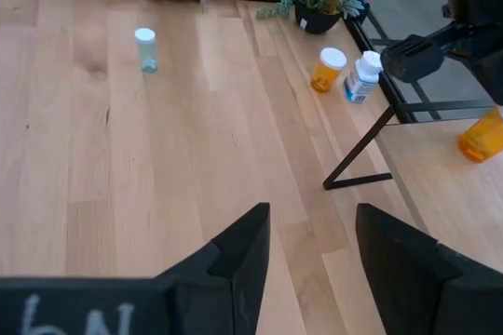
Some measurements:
> Estimate the small white bottle near (x=361, y=80)'s real width, not how big it looks in the image. [millimetres] Just the number.
50
> In the real world, how long is the small white bottle near (x=361, y=80) (millimetres)? Just the number.
93
> What's the camera depth reading for the potted plant near (x=319, y=18) (millimetres)? Just the number.
587
